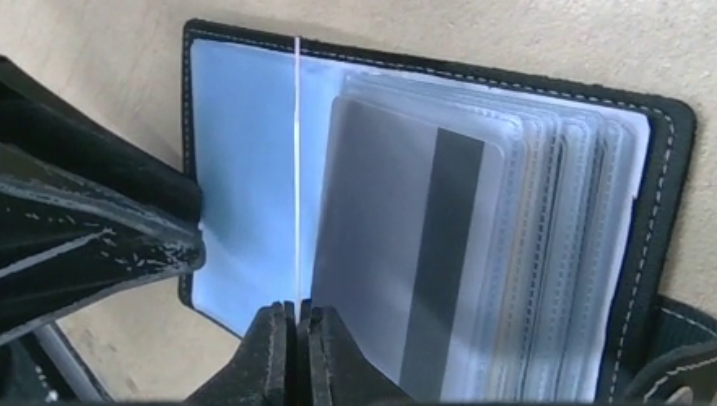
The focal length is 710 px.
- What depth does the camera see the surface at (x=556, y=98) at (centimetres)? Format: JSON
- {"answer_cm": 15.8}
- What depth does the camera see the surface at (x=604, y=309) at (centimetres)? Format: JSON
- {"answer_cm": 15.7}
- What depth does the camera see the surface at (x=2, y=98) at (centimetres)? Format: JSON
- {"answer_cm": 19.7}
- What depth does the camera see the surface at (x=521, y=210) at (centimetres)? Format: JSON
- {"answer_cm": 15.3}
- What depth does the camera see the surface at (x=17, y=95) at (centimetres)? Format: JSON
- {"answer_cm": 19.8}
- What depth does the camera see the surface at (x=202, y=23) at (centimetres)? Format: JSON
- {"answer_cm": 22.5}
